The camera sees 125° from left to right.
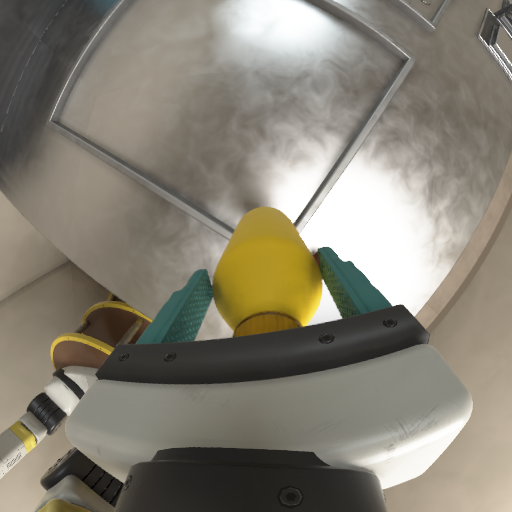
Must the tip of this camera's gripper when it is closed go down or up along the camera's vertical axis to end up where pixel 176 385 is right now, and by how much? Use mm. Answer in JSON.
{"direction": "down", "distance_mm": 24}

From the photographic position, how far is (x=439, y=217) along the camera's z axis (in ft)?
1.425

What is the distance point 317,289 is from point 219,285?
0.231 ft

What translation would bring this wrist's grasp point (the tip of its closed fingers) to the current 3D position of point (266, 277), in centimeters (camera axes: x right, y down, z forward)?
(0.0, 0.0, -4.2)

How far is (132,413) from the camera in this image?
4.6cm

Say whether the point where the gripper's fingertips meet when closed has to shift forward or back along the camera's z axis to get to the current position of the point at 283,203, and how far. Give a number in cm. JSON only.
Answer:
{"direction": "forward", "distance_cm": 26.3}

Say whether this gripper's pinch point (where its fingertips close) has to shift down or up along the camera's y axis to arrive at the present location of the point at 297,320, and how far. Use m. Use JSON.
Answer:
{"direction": "down", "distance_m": 0.022}

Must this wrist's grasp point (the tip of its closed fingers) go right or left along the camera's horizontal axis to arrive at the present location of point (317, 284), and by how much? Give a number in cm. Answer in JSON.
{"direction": "right", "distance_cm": 3.8}

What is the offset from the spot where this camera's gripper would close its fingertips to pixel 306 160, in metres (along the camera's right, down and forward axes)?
(0.091, -0.196, 0.233)

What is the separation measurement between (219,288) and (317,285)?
0.070 metres

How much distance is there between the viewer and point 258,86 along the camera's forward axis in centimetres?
37.3

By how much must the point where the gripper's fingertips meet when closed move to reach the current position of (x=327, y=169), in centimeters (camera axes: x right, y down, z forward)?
(13.3, -18.1, 23.6)

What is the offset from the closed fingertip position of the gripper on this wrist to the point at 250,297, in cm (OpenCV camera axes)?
(-0.9, 1.2, -4.8)

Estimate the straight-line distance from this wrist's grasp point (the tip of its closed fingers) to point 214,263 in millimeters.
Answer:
323

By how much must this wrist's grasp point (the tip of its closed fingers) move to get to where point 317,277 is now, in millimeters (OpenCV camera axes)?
(39, 3, -18)

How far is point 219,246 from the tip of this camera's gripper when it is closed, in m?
0.309

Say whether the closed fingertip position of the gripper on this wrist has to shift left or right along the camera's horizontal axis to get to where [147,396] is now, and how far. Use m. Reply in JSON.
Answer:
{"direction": "left", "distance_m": 0.036}

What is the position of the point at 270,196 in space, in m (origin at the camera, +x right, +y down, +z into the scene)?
(0.028, -0.115, 0.444)

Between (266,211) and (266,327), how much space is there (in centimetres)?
20.2

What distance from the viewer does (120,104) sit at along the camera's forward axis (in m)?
0.384
